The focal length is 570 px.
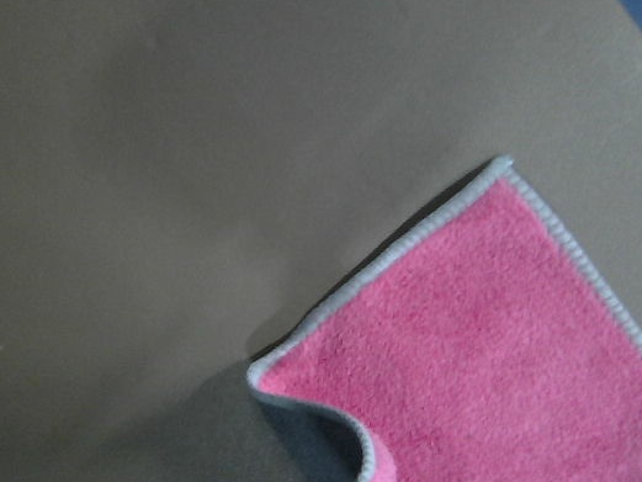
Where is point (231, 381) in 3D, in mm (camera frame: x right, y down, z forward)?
(-35, 55, 223)

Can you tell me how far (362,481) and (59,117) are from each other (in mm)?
165

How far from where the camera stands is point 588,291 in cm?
22.6

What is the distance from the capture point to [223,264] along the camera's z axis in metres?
0.215

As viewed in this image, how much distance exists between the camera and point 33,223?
0.675 ft

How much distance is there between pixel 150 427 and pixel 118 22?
152 mm

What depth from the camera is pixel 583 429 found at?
236 millimetres

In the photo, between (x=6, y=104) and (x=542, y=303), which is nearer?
(x=6, y=104)

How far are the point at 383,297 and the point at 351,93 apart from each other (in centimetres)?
7.7

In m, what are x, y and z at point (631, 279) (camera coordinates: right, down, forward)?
(0.122, 0.015, 0.230)

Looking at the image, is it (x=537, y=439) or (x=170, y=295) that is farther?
(x=537, y=439)

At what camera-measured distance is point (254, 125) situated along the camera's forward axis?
0.207 m

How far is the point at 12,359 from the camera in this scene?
0.213 meters

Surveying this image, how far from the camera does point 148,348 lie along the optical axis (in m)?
0.218

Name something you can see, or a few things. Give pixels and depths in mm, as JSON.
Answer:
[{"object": "towel", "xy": [493, 360], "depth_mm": 227}]

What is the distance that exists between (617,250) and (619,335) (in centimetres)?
3.4

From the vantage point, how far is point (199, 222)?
211 mm

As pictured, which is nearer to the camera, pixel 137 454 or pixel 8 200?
pixel 8 200
